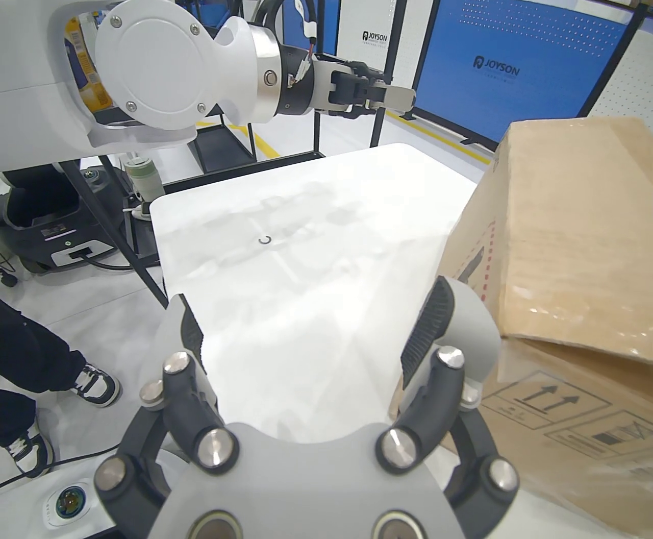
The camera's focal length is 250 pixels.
what is distance of the surface at x=306, y=142 to the camera
Options: 137.0 centimetres | 205.7 centimetres
205.7 centimetres
The surface at x=374, y=275 vs the surface at x=425, y=185, which is nearer the lens?
Options: the surface at x=425, y=185 | the surface at x=374, y=275
the surface at x=374, y=275
Which is nearest the camera out of the surface at x=272, y=284 and the surface at x=97, y=437?
Options: the surface at x=272, y=284 | the surface at x=97, y=437
the surface at x=272, y=284
What's the distance between the surface at x=97, y=437 and the surface at x=68, y=348?
Options: 27.5 centimetres | 16.4 centimetres
27.5 centimetres
Quick one: depth of the surface at x=387, y=70?
Options: 192.9 centimetres | 62.7 centimetres | 109.9 centimetres
62.7 centimetres
Give me the range from the camera to the surface at x=68, y=348.
Options: 123.1 centimetres | 70.3 centimetres | 378.0 centimetres | 215.7 centimetres
70.3 centimetres
